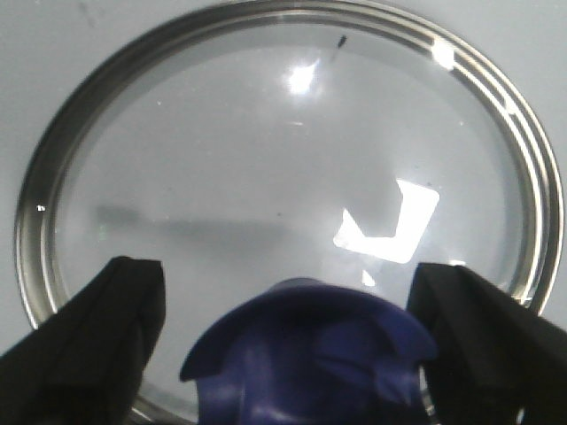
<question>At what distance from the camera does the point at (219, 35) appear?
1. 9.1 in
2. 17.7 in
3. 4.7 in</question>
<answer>3</answer>
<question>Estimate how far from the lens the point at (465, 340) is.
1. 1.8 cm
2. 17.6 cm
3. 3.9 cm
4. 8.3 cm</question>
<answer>4</answer>
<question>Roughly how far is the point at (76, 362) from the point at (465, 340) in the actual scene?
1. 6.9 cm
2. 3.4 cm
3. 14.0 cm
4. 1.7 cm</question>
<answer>1</answer>
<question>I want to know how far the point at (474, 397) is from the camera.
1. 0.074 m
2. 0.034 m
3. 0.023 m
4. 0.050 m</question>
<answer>1</answer>
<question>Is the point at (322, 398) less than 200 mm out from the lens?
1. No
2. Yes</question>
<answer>2</answer>
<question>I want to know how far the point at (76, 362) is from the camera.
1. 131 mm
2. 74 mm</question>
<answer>2</answer>
